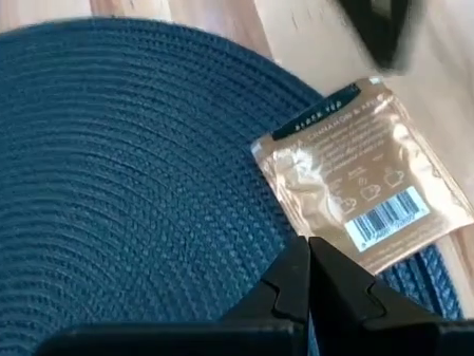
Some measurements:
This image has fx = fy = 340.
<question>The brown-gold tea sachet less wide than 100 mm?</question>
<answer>yes</answer>
